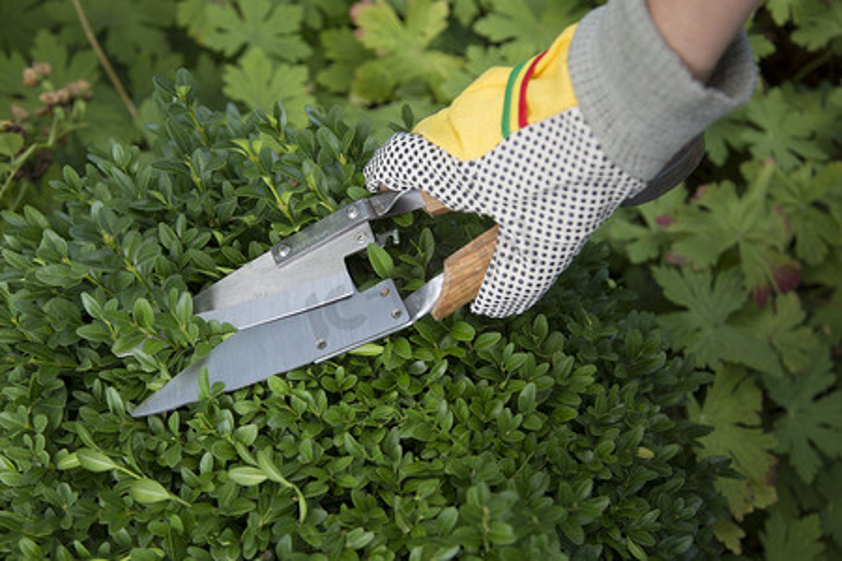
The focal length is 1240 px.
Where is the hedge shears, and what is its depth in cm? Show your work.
Position in the image: (324, 292)
Edges: (133, 416), (700, 146)
Size in pixels = sqrt((700 - 133)**2 + (416 - 146)**2) = 628 px
Real size ~ 27.8 cm
Distance from the camera = focal length * real size / size in pixels = 1240 * 27.8 / 628 = 54.9 cm
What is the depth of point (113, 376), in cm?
55.7
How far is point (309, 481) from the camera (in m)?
0.536
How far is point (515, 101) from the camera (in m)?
0.534
